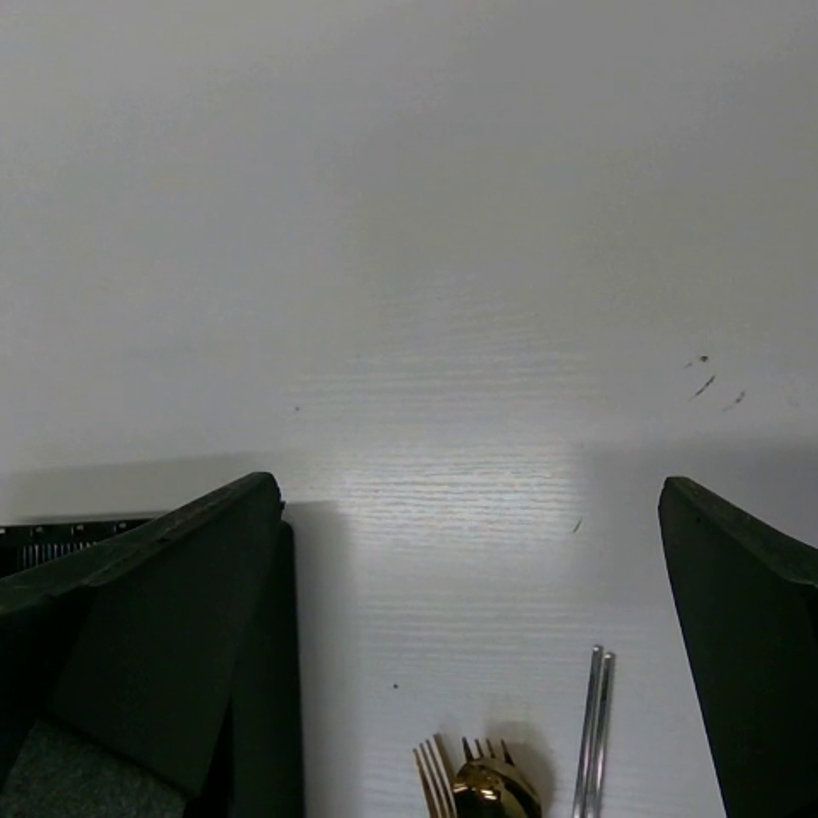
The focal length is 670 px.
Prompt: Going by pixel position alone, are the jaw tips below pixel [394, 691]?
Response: no

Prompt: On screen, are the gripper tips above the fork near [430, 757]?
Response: yes

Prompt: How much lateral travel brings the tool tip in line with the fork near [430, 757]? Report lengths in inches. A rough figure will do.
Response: left 1in

